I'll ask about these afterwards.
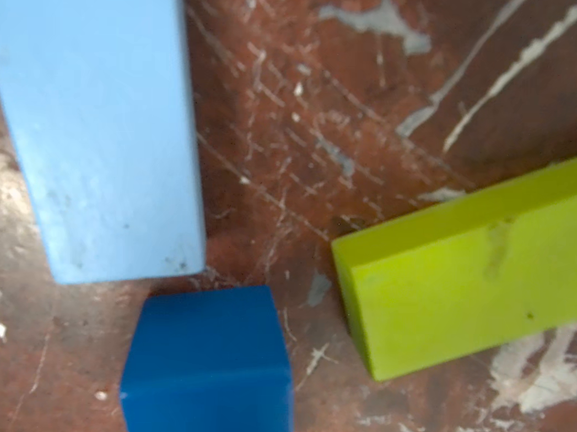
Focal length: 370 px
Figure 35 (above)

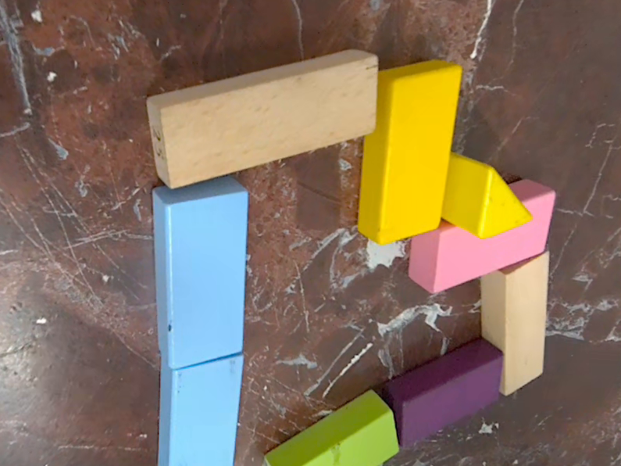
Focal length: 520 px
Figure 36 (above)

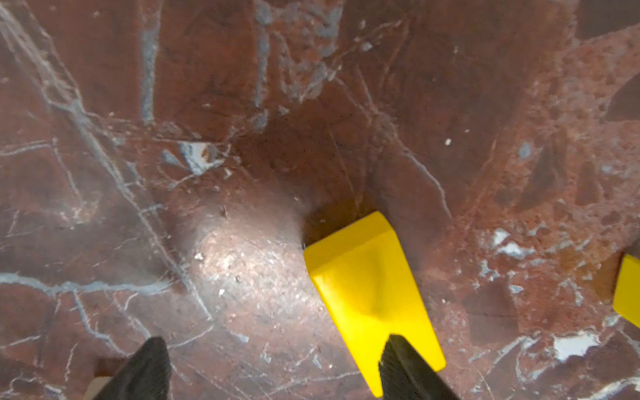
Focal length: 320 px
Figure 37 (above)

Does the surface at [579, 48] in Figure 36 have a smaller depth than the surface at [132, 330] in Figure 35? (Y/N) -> N
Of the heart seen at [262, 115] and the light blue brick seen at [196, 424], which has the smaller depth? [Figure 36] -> The heart
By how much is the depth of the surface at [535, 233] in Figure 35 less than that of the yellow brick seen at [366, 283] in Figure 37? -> 2.6 centimeters
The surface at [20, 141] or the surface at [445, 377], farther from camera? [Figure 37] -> The surface at [445, 377]
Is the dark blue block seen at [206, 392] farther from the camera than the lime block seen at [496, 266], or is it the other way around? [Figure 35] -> The lime block
